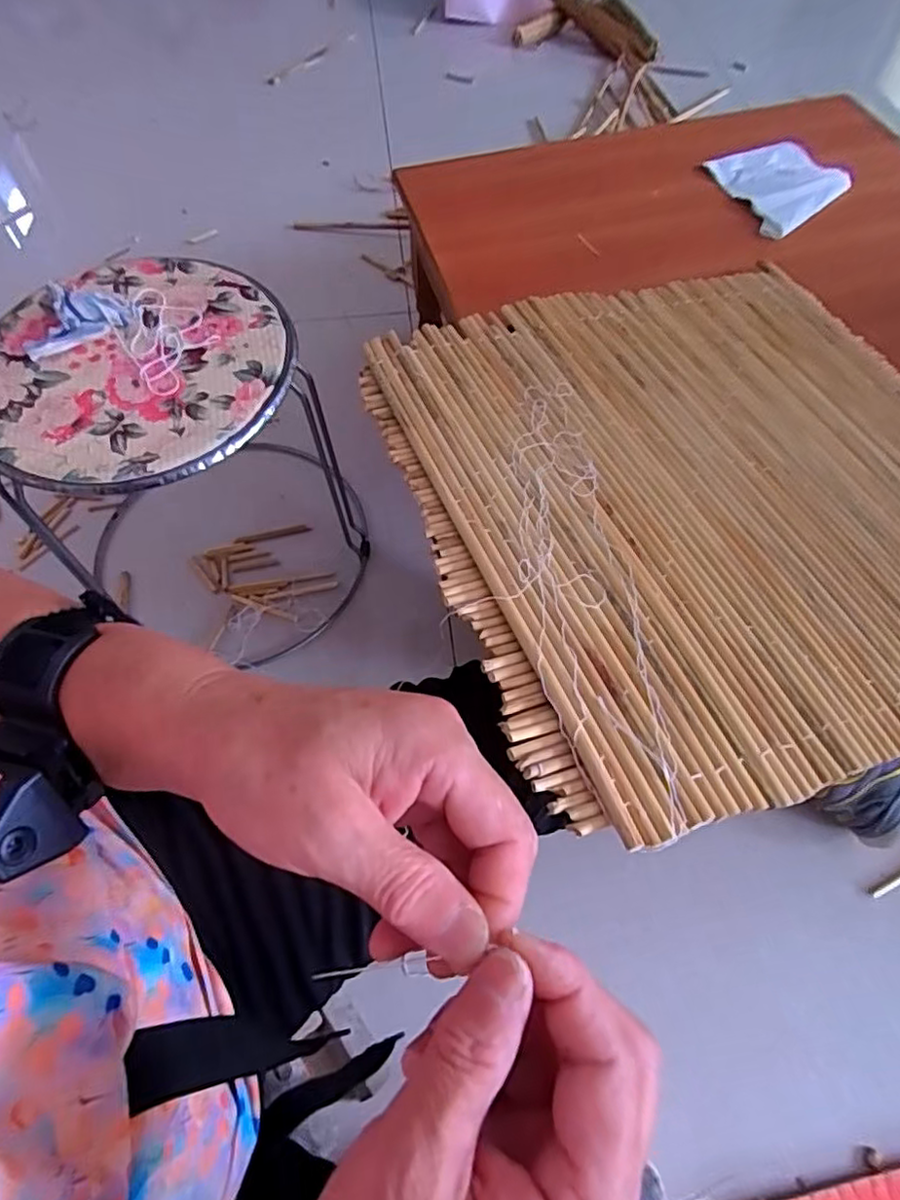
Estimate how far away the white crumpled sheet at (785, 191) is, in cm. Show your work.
Endpoints: (717, 157), (785, 237)
Actual span ≈ 13.4 cm
Apparent span = √((785 - 717)² + (237 - 157)²) = 105 px
Focal length ≈ 620 px
Distance = focal length · actual span / apparent span = 620 · 13.4 / 105 = 79.1 cm
